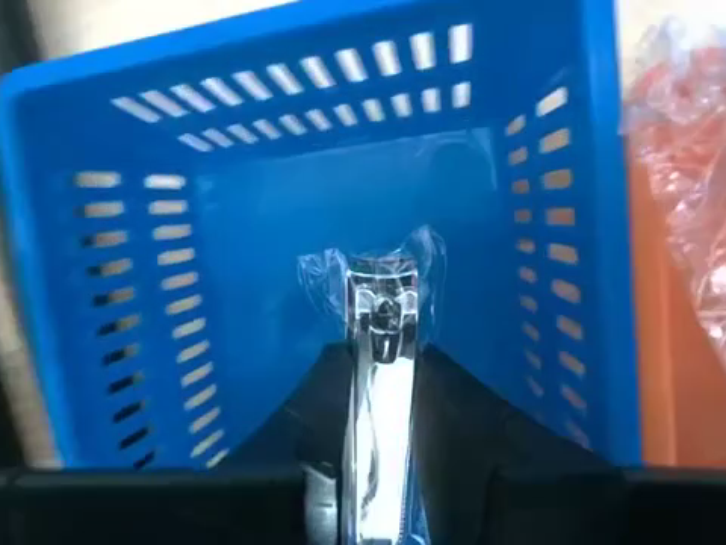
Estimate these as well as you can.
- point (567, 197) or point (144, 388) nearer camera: point (567, 197)
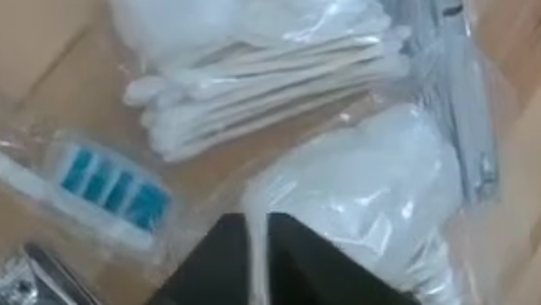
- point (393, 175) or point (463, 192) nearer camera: point (393, 175)
